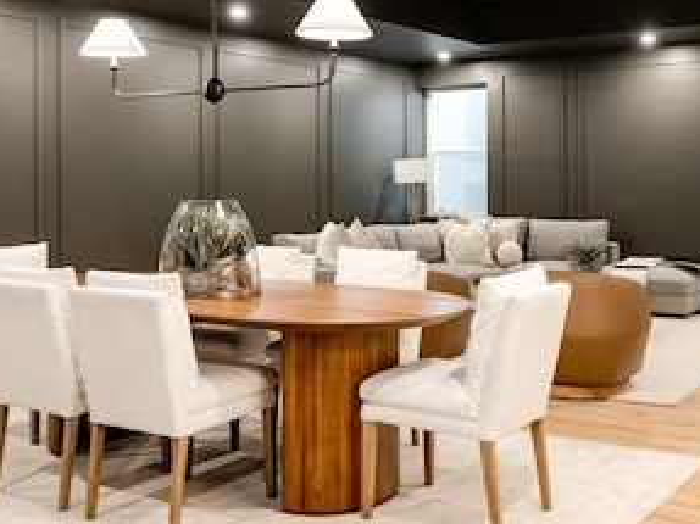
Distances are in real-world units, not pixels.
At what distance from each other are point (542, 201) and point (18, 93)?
545 cm

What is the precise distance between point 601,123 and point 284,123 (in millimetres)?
3216

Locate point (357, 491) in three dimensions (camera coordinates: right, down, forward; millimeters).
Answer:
(30, 815, 3447)

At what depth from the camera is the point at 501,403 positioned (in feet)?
10.1

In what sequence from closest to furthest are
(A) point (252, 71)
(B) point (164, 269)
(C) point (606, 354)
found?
1. (B) point (164, 269)
2. (C) point (606, 354)
3. (A) point (252, 71)

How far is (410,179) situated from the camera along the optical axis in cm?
954

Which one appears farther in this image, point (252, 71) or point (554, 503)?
point (252, 71)

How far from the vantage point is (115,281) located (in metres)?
3.40

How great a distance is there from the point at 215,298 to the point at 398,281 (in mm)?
998

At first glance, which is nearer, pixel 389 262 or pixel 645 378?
pixel 389 262

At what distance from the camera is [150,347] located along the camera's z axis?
3120 mm

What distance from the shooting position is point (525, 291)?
3195 millimetres

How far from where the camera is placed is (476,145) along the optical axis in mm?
10235

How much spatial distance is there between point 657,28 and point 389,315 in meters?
5.67

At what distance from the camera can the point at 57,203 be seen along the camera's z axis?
21.5 feet

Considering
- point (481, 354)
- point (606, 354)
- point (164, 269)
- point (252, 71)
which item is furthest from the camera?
point (252, 71)

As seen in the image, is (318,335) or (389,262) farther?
(389,262)

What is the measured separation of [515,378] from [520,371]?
0.11 ft

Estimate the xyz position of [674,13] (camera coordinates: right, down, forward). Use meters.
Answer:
(2.81, -2.15, 7.78)

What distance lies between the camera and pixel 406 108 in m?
10.1

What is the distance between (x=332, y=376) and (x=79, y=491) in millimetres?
1127

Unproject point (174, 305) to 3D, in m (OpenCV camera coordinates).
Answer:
(-0.57, 0.14, 3.10)

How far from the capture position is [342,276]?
183 inches
